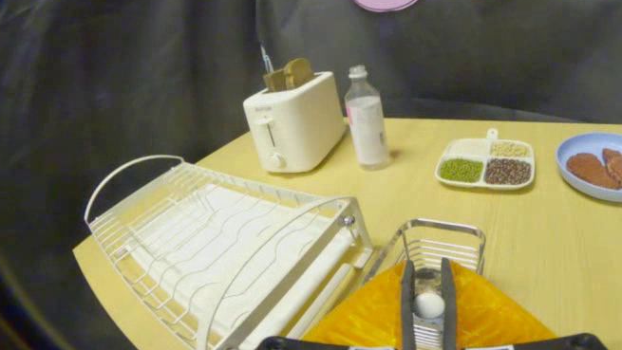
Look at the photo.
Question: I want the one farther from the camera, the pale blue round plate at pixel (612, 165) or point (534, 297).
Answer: Of the pale blue round plate at pixel (612, 165) and point (534, 297), the one sitting further away is the pale blue round plate at pixel (612, 165).

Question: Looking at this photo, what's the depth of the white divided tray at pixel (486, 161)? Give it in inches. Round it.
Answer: The white divided tray at pixel (486, 161) has a depth from the camera of 17 inches.

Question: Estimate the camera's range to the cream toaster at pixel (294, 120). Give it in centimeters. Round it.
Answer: The range from the camera to the cream toaster at pixel (294, 120) is 54 centimeters.

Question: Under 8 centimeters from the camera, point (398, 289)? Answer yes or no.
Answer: No

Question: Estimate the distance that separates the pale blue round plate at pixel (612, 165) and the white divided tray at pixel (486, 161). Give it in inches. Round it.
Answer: The straight-line distance between the pale blue round plate at pixel (612, 165) and the white divided tray at pixel (486, 161) is 8 inches.

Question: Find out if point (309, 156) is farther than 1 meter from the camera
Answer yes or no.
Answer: No

